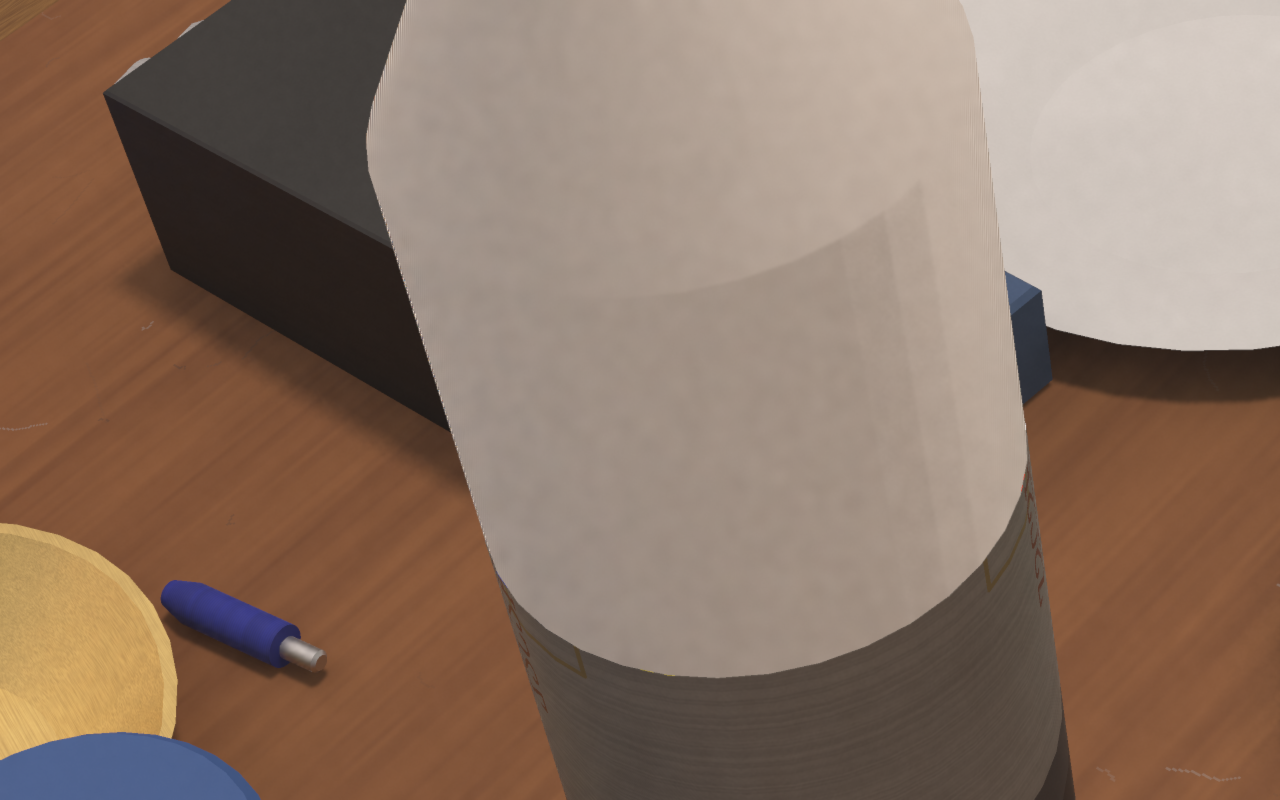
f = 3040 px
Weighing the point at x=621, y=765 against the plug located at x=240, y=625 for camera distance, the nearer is the point at x=621, y=765.
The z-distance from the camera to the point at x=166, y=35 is 0.88 meters.
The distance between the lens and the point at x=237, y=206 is 0.74 meters.
